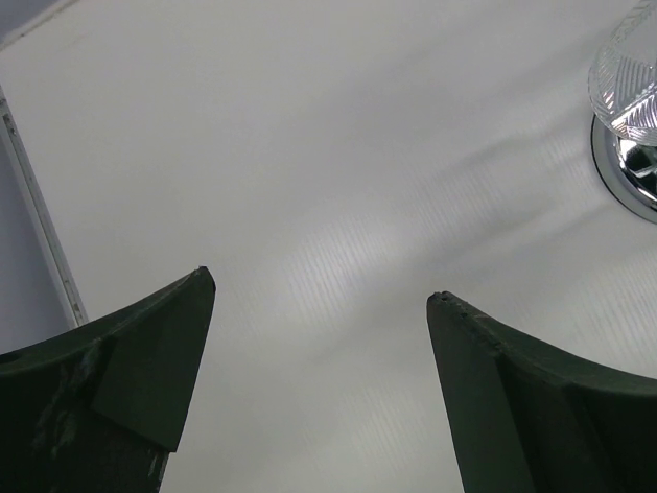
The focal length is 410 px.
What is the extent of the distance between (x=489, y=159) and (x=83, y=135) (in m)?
0.396

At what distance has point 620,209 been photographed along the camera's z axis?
320mm

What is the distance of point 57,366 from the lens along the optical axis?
0.073 metres

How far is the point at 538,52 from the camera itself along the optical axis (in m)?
0.336

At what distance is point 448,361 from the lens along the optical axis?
0.404ft

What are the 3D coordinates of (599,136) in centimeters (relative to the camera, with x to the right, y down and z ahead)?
(21.3, -8.7, 31.7)

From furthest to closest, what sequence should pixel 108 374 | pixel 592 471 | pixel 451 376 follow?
1. pixel 451 376
2. pixel 108 374
3. pixel 592 471

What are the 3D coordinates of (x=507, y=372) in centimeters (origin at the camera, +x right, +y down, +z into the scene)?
(3.6, 2.6, 8.2)

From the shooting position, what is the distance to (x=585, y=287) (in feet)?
1.060

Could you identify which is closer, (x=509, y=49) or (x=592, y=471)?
(x=592, y=471)

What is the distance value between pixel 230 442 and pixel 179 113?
0.316 metres

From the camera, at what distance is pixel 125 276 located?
402 millimetres

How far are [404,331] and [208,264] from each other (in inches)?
7.50

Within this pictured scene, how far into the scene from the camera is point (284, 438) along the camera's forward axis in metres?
0.366

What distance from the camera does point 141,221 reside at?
1.317 ft

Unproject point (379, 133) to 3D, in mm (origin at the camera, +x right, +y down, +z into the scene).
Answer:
(45, -99, 359)

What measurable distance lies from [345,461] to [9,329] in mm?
338

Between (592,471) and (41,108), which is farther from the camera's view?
(41,108)

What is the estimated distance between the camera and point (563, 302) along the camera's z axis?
1.069 feet

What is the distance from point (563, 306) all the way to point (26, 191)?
1.813ft

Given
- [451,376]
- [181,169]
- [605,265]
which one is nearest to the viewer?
[451,376]

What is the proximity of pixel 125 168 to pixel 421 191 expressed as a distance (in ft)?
0.946

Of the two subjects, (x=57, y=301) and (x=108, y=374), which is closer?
(x=108, y=374)
